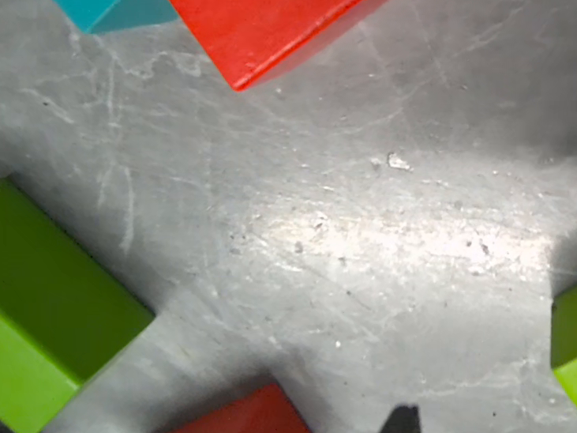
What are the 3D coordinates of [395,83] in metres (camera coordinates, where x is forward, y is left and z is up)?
(0.141, -0.028, 0.033)

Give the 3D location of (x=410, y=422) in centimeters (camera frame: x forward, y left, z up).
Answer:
(10.4, -2.4, -3.6)

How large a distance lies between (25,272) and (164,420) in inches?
2.67

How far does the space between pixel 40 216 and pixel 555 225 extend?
15.7 cm

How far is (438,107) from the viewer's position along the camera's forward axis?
5.43 inches

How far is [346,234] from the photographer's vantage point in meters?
0.164

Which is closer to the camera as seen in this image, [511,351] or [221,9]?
[221,9]

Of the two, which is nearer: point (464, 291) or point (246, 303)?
point (464, 291)

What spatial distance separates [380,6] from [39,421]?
144 millimetres

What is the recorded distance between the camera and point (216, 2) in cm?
12.1

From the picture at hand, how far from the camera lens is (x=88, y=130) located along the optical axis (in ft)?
0.608

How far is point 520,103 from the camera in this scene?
12.8 centimetres

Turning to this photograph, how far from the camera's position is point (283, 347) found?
0.189 metres

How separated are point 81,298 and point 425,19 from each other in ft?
0.421

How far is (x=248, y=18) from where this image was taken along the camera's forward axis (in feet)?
0.392

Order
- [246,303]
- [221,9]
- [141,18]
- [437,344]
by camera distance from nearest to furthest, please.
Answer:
[221,9]
[141,18]
[437,344]
[246,303]

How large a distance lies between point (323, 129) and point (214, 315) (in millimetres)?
72

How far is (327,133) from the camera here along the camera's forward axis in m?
0.154

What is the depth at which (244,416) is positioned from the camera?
18.6 centimetres

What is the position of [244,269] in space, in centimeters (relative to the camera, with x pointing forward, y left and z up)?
(18.3, 1.1, -1.5)

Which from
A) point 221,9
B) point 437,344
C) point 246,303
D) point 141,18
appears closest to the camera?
point 221,9

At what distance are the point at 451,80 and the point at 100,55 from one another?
0.331 feet

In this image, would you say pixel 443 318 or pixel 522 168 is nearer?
pixel 522 168
